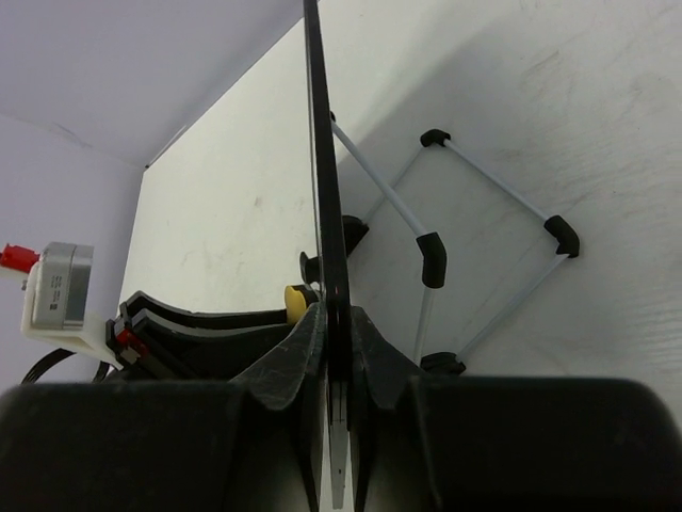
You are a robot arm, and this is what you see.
Of the spot at pixel 127,115 and the spot at pixel 393,326, which has the smaller depth? The spot at pixel 393,326.
Of the spot at pixel 214,253 and the spot at pixel 677,175, which has the smaller depth? The spot at pixel 677,175.
Of the spot at pixel 176,127 and the spot at pixel 360,114, which has the smaller depth? The spot at pixel 360,114.
camera to the spot at pixel 637,278 distance pls About 0.212 m.
If you measured straight from the spot at pixel 393,326 to the spot at pixel 360,114 with a ruler, what would you get? About 0.222 m.
Measure the spot at pixel 127,115 to the spot at pixel 677,175, straight line. About 0.899 m.
